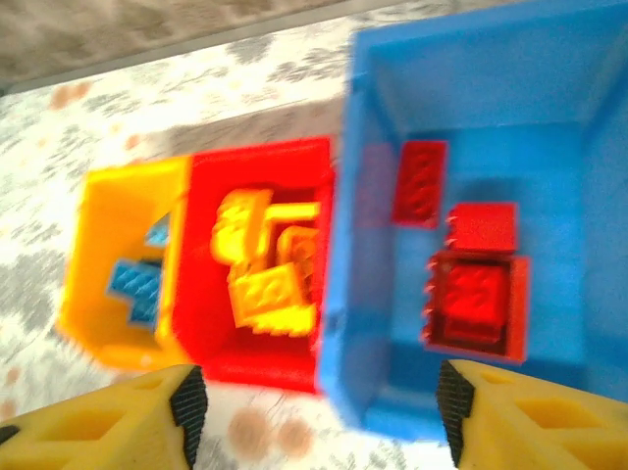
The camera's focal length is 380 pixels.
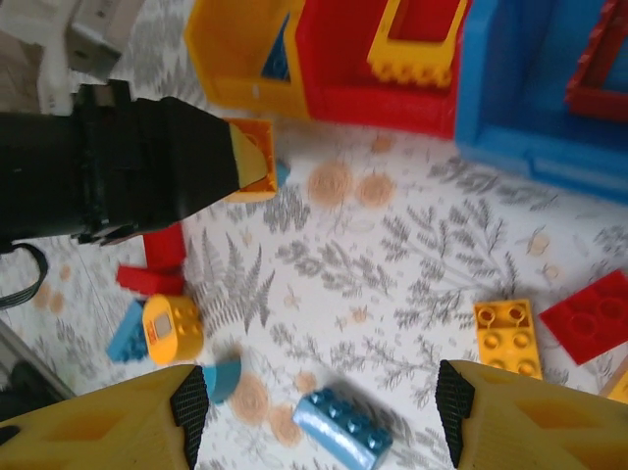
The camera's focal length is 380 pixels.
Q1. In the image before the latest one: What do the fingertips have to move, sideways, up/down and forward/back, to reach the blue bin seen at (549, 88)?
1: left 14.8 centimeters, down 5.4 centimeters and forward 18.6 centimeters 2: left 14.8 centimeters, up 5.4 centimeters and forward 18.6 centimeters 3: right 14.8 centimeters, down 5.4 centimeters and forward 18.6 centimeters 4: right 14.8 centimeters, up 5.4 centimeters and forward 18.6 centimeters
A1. 4

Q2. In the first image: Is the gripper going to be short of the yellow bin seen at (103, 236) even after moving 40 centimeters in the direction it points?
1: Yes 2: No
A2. 2

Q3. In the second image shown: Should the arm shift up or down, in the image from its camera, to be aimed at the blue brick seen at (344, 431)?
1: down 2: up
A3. 1

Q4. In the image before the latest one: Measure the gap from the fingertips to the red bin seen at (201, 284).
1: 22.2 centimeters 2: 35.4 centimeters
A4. 1

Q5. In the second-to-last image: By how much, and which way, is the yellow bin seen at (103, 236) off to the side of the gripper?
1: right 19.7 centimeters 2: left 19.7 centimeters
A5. 2

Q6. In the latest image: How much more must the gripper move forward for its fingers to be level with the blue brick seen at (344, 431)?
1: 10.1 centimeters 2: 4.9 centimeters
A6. 1

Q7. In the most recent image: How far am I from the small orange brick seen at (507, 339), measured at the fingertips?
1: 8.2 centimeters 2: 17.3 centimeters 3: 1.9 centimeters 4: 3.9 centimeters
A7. 2

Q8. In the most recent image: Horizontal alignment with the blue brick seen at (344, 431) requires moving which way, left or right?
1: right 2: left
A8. 1

